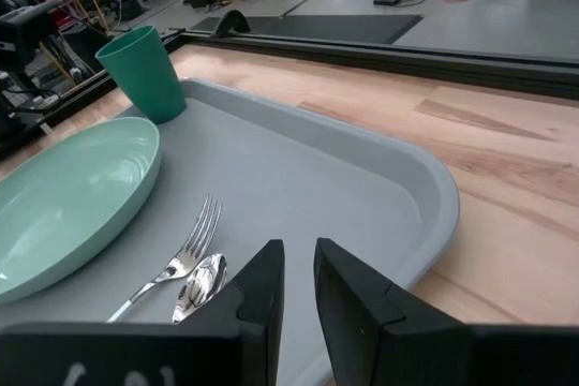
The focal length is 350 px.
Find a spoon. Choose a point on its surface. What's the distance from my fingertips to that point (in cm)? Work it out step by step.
Where the fingertips would meet: pixel (300, 256), depth ≈ 10.9 cm
Spoon: pixel (205, 282), depth ≈ 23.4 cm
Ahead = object depth - fingertip depth = 23.4 - 10.9 = 12.5 cm
Right of the fingertips ≈ -5.1 cm
Down from the fingertips ≈ 3.9 cm
Distance = √(ahead² + right² + down²) = √(12.5² + (-5.1)² + 3.9²) = 14.1 cm
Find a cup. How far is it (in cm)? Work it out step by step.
Location: (134, 57)
Edge pixels: (121, 89), (170, 65)
Span in pixels = √((170 - 121)² + (89 - 65)²) = 55 px
Physical span ≈ 6.7 cm
Depth = focal length × physical span / span in pixels = 350 × 6.7 / 55 = 42.6 cm
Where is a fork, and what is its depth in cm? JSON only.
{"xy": [183, 262], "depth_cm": 26.4}
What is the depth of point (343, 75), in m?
0.39
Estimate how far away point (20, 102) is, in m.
0.68
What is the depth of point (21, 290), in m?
0.26
